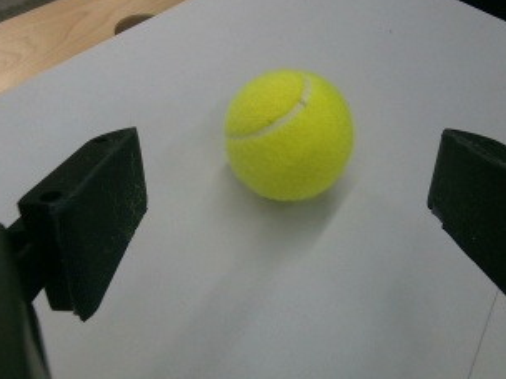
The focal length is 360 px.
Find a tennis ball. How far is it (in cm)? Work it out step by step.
Pixel: (287, 125)
Opposite edges: (288, 70), (288, 200)
Apparent size = 200 - 70 = 130 px
Actual size: about 6.1 cm
Depth = focal length * actual size / apparent size = 360 * 6.1 / 130 = 16.9 cm
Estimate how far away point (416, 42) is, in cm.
31.6
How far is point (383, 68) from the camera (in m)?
0.29
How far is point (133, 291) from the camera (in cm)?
16.3
